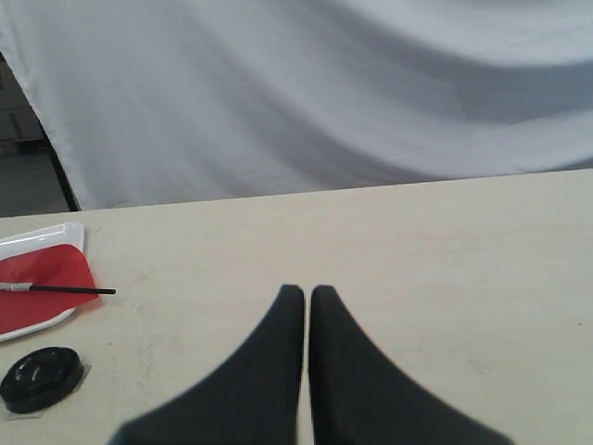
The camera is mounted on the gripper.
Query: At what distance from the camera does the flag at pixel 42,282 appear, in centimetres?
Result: ~54.9 centimetres
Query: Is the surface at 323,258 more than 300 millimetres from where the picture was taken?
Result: yes
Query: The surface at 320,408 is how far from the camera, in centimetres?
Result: ~8.6 centimetres
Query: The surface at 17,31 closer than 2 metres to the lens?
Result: yes
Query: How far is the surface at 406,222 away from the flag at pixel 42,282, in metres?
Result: ~0.451 metres
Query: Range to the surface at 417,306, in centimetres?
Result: ~44.4 centimetres
